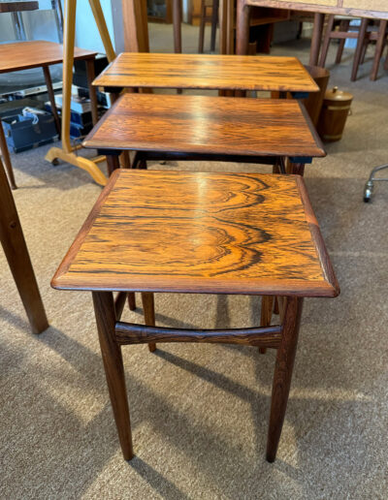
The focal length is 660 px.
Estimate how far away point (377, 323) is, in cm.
174.0
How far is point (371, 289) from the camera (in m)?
1.879
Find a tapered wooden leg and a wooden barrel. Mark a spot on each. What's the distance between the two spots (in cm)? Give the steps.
Tapered wooden leg: at (113, 367), depth: about 121.9 cm
Wooden barrel: at (334, 114), depth: about 287.2 cm
Offset in the image plane: about 111.0 cm
Depth offset = 287.2 - 121.9 = 165.3 cm
Distance = sqrt(offset in the image plane^2 + depth offset^2) = sqrt(111.0^2 + 165.3^2) = 199.1 cm
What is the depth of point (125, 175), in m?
1.347
